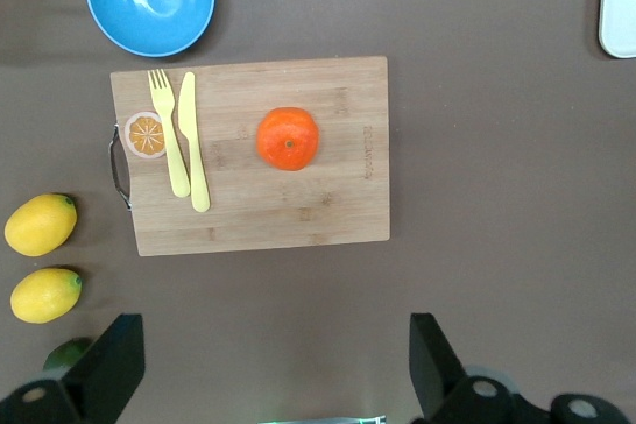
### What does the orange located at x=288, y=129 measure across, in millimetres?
~69 millimetres

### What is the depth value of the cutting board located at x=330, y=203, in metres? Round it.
~0.58 metres

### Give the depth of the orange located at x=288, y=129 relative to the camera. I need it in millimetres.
~497 millimetres

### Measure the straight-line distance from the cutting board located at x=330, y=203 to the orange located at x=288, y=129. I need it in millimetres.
~133 millimetres

